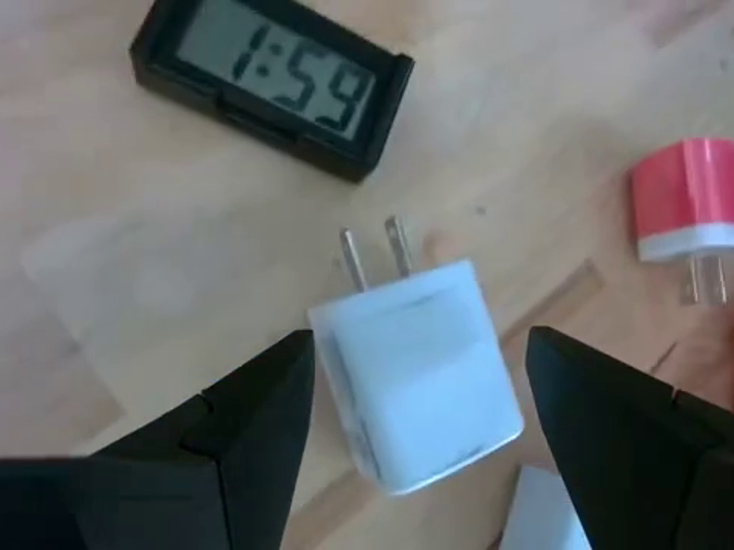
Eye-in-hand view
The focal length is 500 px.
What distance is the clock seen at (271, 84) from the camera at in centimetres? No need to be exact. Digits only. 12
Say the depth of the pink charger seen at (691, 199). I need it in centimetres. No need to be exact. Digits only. 15
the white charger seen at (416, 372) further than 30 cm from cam No.
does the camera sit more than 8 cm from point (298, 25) Yes.
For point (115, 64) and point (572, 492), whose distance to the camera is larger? point (115, 64)
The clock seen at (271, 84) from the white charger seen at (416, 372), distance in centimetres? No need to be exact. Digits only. 8
